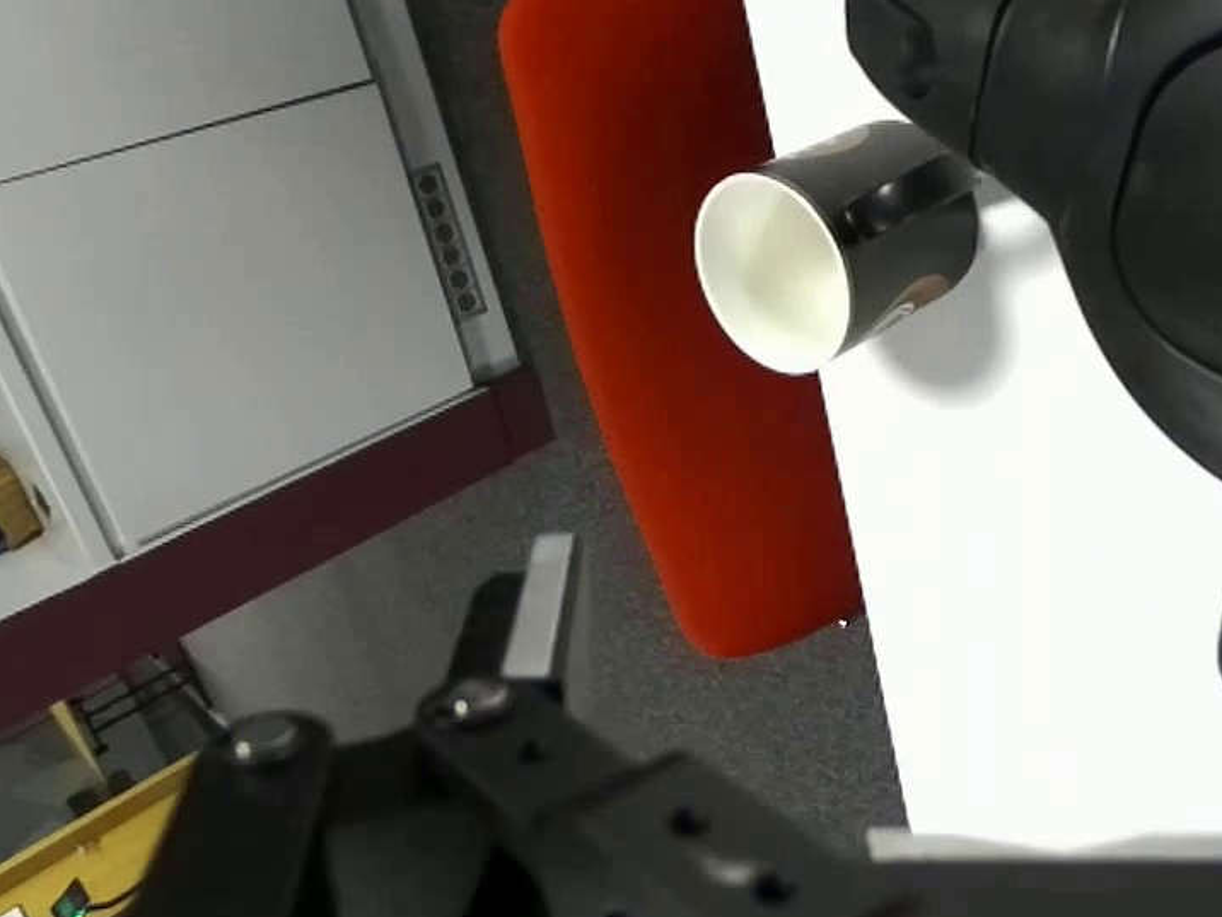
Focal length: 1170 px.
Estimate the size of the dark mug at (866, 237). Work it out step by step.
True span ≈ 12.5 cm
Edge pixels: (705, 299), (974, 196)
Span in pixels = sqrt((974 - 705)^2 + (299 - 196)^2) = 288 px
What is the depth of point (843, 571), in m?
0.80
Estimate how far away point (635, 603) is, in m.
2.37
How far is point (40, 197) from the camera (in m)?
1.75
